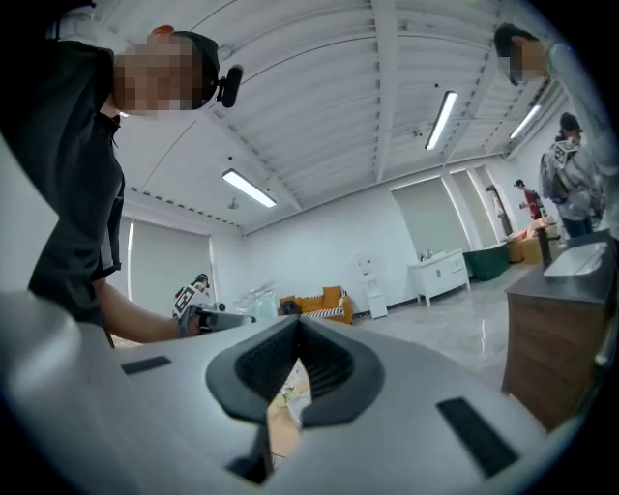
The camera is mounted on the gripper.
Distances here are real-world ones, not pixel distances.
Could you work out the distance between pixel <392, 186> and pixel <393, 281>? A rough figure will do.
220 cm
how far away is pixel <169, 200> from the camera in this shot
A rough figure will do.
211 cm
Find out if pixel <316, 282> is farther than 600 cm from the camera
no
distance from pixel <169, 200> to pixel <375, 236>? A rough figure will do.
421 cm
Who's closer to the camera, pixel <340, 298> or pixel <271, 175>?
pixel <271, 175>
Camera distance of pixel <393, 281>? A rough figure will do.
271 cm
